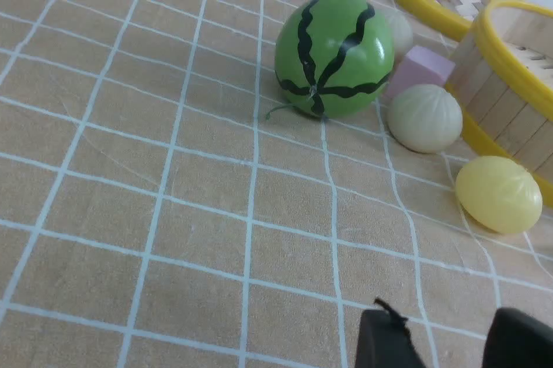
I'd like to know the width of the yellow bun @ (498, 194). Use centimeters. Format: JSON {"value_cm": 5.4}
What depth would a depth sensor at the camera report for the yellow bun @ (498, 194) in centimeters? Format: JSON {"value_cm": 32.2}
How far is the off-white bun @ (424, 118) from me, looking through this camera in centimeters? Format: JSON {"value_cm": 36.2}
